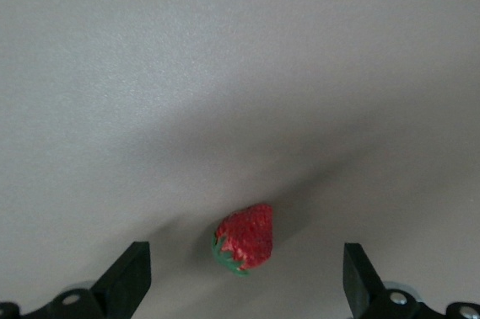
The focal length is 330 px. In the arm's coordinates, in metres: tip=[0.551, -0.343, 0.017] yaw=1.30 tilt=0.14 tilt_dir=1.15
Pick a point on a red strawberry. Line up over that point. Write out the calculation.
Red strawberry: pixel (242, 244)
Where the gripper would land: (247, 245)
Error right in the image ~ -0.002 m
Error up in the image ~ 0.000 m
Image right, in the arm's axes = (cos(yaw), sin(yaw)) = (cos(1.30), sin(1.30)) = (0.267, 0.964)
Image up, in the arm's axes = (-sin(yaw), cos(yaw)) = (-0.964, 0.267)
Move = error right * image right + error up * image up = -0.002 * (0.267, 0.964) + 0.000 * (-0.964, 0.267) = (-0.001, -0.002) m
Goal = tip + move = (0.551, -0.343) + (-0.001, -0.002) = (0.550, -0.345) m
Length of the move = sqrt((-0.001)**2 + (-0.002)**2) = 0.002 m
Lined up to begin with (within 0.02 m)? 0.002 < 0.02, so yes
